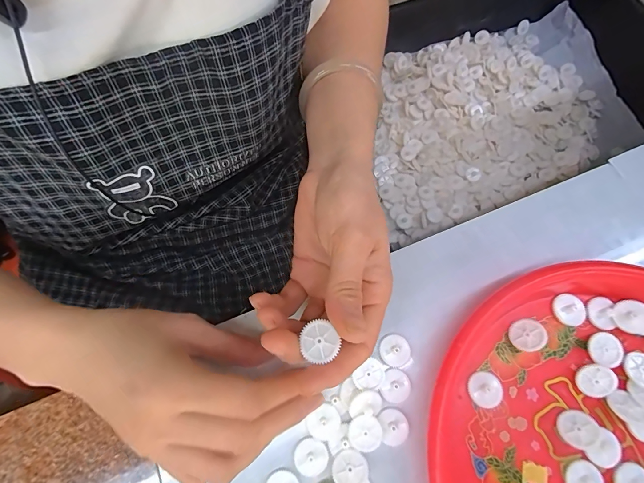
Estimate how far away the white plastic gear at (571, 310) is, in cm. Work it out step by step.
Endpoints: (552, 310), (585, 310)
True size: about 2.3 cm
Apparent size = 585 - 552 = 33 px
Focal length: about 350 px
Distance = focal length * true size / apparent size = 350 * 2.3 / 33 = 24.4 cm
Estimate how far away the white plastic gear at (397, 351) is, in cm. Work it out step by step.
Endpoints: (395, 334), (395, 367)
True size: about 2.3 cm
Apparent size = 367 - 334 = 33 px
Distance = focal length * true size / apparent size = 350 * 2.3 / 33 = 24.4 cm
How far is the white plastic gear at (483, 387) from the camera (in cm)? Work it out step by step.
Endpoints: (485, 371), (485, 408)
True size: about 2.4 cm
Apparent size = 408 - 371 = 37 px
Distance = focal length * true size / apparent size = 350 * 2.4 / 37 = 22.7 cm
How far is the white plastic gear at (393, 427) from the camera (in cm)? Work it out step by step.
Endpoints: (393, 407), (393, 446)
True size: about 2.5 cm
Apparent size = 446 - 407 = 39 px
Distance = focal length * true size / apparent size = 350 * 2.5 / 39 = 22.4 cm
